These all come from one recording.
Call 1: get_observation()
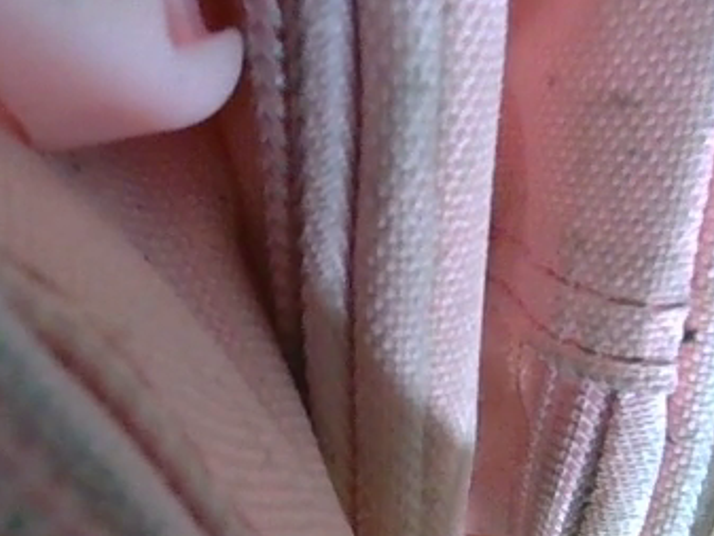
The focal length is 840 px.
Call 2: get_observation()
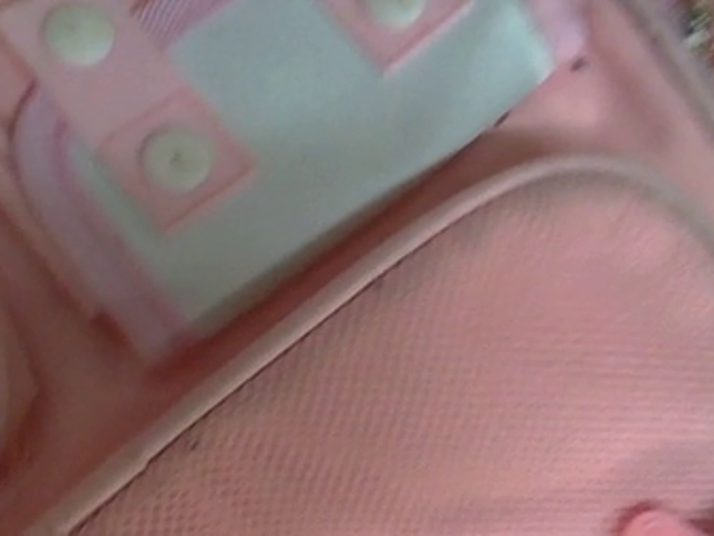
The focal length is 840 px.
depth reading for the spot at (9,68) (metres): 0.176
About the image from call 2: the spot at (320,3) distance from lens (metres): 0.185
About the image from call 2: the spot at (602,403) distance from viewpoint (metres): 0.168
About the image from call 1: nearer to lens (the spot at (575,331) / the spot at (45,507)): spot at (45,507)
